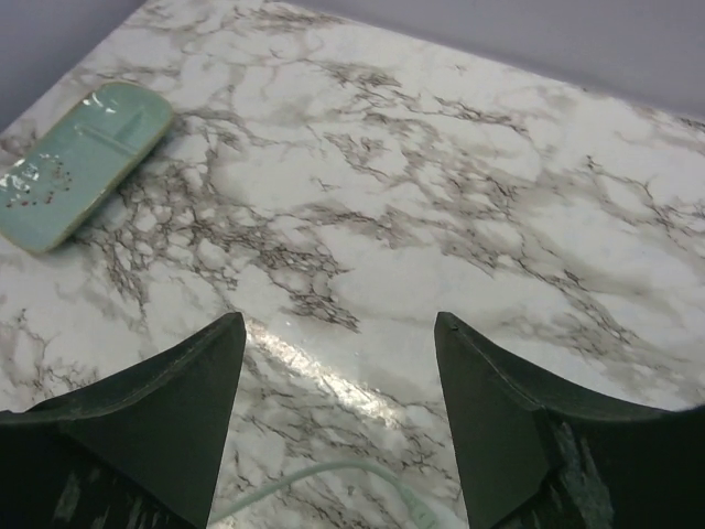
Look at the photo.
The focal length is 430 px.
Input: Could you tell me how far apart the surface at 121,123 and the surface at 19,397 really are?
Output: 30.8 cm.
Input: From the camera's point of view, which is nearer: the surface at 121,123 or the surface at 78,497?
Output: The surface at 78,497.
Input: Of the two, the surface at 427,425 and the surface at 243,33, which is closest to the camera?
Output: The surface at 427,425.
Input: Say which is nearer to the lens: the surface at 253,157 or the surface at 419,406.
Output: The surface at 419,406.
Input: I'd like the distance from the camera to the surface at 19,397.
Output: 38.7 cm.
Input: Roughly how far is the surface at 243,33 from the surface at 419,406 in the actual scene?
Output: 50.8 cm.
